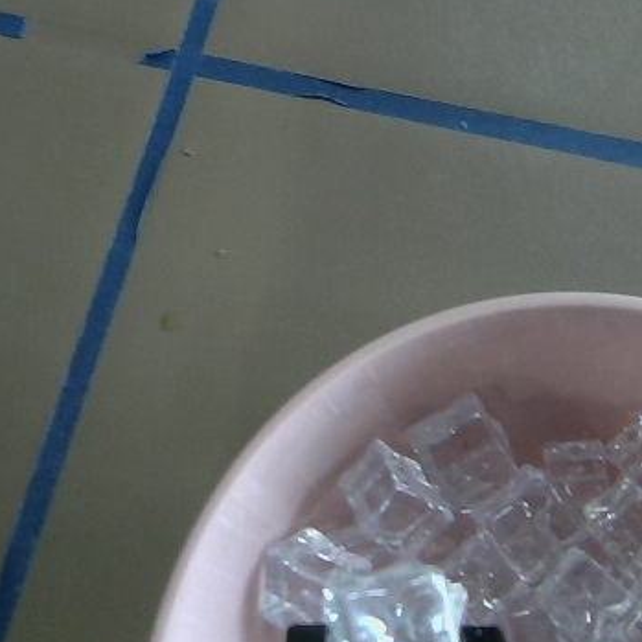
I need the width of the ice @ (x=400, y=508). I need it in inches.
1.2 in.
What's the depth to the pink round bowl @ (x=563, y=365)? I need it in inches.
9.1 in.
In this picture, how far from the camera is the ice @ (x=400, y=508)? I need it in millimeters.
251 mm.
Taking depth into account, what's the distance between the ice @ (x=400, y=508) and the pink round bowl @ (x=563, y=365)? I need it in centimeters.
6.6 cm.
